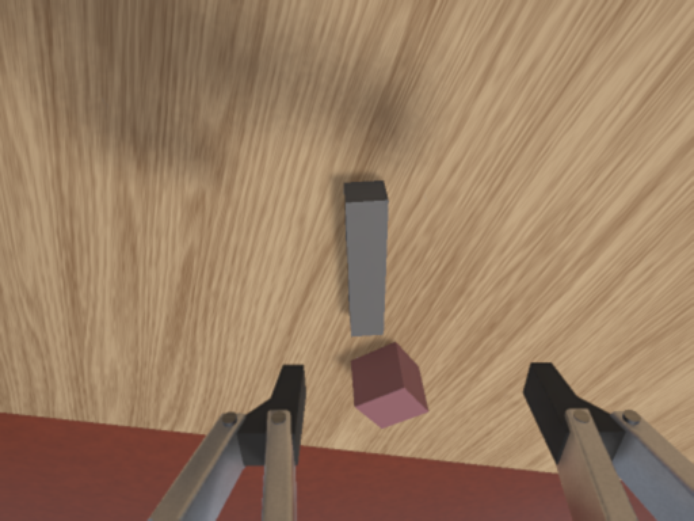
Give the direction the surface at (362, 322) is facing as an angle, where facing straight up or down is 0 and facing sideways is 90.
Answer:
About 0°.
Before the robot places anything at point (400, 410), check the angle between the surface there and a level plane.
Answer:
About 0°.
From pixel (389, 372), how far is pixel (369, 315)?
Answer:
About 0.060 m.
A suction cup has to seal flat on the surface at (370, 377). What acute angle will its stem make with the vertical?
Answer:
About 90°.
